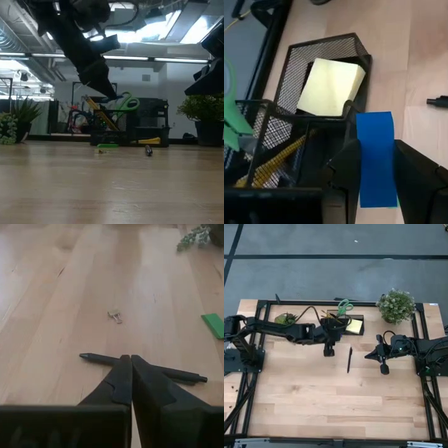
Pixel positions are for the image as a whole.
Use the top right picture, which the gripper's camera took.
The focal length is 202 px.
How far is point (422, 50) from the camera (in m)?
0.255
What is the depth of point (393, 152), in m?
0.108
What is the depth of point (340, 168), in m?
0.072
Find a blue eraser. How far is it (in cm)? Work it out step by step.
Pixel: (375, 134)
Edges: (374, 112), (378, 207)
Size in pixels = sqrt((378 - 374)**2 + (207 - 112)**2) = 95 px
Actual size ~ 5.2 cm
Distance = focal length * actual size / size in pixels = 202 * 5.2 / 95 = 11.1 cm
